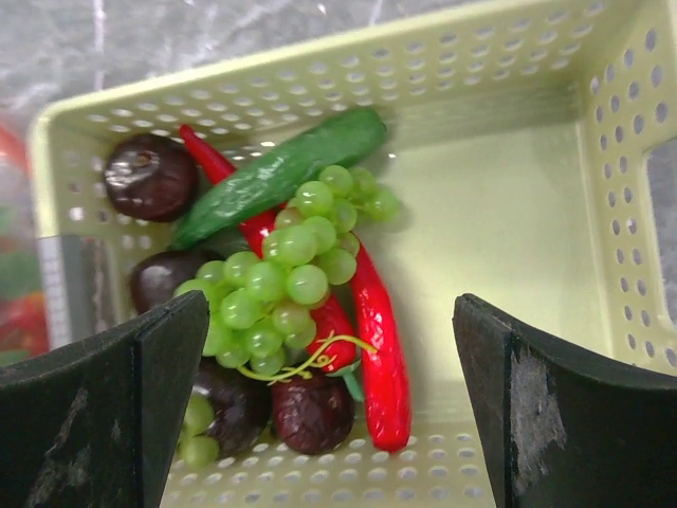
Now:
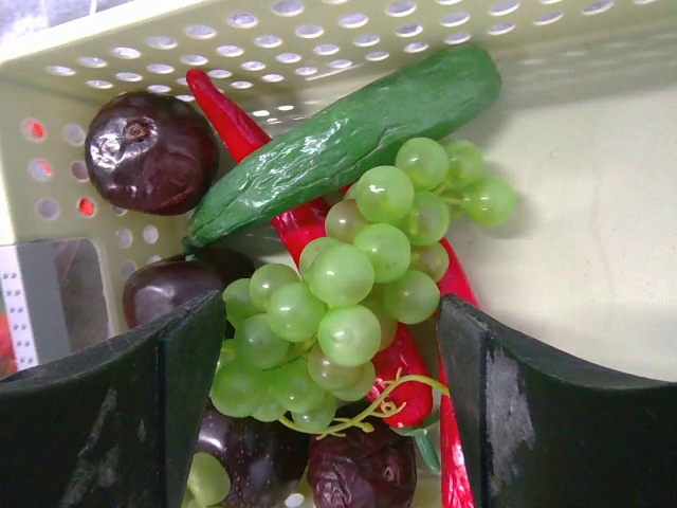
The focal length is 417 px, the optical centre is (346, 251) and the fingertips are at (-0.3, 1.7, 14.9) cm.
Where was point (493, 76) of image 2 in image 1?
[379, 127]
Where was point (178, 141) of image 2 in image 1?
[171, 168]
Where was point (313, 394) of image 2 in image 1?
[273, 341]
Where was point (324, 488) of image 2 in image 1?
[285, 412]
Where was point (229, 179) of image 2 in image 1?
[207, 197]
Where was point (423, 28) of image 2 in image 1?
[342, 95]
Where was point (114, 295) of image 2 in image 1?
[120, 282]
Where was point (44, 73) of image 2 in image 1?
[85, 120]
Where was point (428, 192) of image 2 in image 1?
[342, 198]
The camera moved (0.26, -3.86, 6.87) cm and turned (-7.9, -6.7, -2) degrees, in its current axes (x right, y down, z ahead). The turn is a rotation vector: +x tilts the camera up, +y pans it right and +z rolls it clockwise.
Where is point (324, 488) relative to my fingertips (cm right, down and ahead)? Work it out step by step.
In image 1: (285, 412)
Lens distortion: small
Corrected for the turn = (285, 412) rotated by (7.9, 6.7, 2) degrees = (331, 346)
Parallax in y = 346 - 488 = -142 px
Pixels from centre = 346 - 251 = 95 px
Depth = (focal length * move down - pixels from centre * move ahead) / parallax = (417 * (-3.86) - 95 * 6.87) / (-142) = (-1609.62 - 652.65) / (-142) = -2262.27 / (-142) = 15.9 cm
Right of the camera = (x - centre x) * depth / focal length = (324 - 346) * 15.9 / 417 = -0.8 cm
Down from the camera = (y - centre y) * depth / focal length = (488 - 251) * 15.9 / 417 = 9.0 cm
Offset = (right, down, depth) - fingertips = (-0.8, 9.0, 15.9) - (-0.3, 1.7, 14.9) = (-0.5, 7.3, 1.0) cm
Would the fingertips close on that exact spot? no
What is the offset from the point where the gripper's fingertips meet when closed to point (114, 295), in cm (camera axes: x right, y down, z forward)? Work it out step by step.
In image 1: (120, 282)
Lens distortion: small
Corrected for the turn = (120, 282) rotated by (7.9, 6.7, 2) degrees = (180, 218)
Parallax in y = 218 - 295 = -77 px
Pixels from centre = 218 - 251 = -33 px
Depth = (focal length * move down - pixels from centre * move ahead) / parallax = (417 * (-3.86) - (-33) * 6.87) / (-77) = (-1609.62 - (-226.71)) / (-77) = -1382.91 / (-77) = 18.0 cm
Right of the camera = (x - centre x) * depth / focal length = (114 - 346) * 18.0 / 417 = -10.0 cm
Down from the camera = (y - centre y) * depth / focal length = (295 - 251) * 18.0 / 417 = 1.9 cm
Offset = (right, down, depth) - fingertips = (-10.0, 1.9, 18.0) - (-0.3, 1.7, 14.9) = (-9.7, 0.2, 3.1) cm
Would the fingertips close on that exact spot? no
